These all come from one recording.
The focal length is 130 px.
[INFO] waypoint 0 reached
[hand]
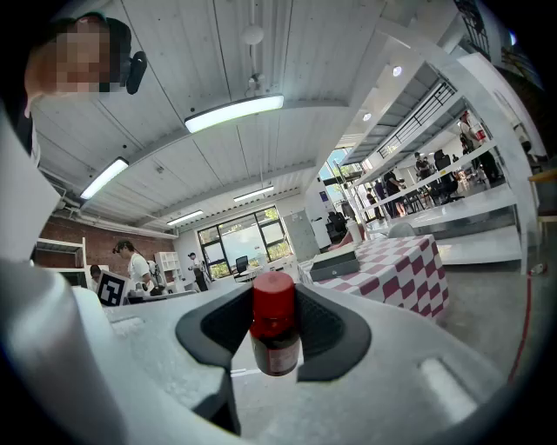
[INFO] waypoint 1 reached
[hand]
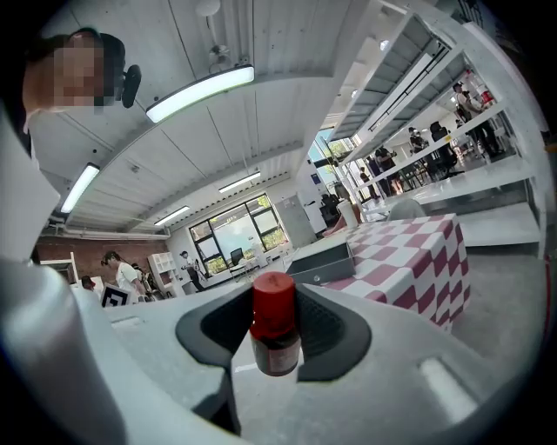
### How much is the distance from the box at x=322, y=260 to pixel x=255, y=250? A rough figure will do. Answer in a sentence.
A straight line from the box at x=322, y=260 to pixel x=255, y=250 would be 4.0 m long.

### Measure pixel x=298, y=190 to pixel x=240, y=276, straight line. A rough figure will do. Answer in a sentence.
The real-world distance between pixel x=298, y=190 and pixel x=240, y=276 is approximately 3.7 m.

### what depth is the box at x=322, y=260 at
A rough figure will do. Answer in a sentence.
The distance between the lens and the box at x=322, y=260 is 0.5 m.

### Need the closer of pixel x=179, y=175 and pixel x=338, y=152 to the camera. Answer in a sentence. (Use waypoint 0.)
From the camera's viewpoint, the closer of pixel x=179, y=175 and pixel x=338, y=152 is pixel x=179, y=175.

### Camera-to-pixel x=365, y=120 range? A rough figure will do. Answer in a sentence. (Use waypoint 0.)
Pixel x=365, y=120 has a depth from the camera of 5.3 m.

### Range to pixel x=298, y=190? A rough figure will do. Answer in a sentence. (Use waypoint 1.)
Pixel x=298, y=190 sits 4.8 m from the camera.

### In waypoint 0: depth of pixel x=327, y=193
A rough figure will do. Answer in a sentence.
The distance from the camera to pixel x=327, y=193 comes out to 5.2 m.

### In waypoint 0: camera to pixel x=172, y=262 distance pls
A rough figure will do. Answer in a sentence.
The depth of pixel x=172, y=262 is 3.9 m.

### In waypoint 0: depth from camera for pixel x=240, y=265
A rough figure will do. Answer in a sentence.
Looking through the camera, pixel x=240, y=265 is about 4.2 m away.

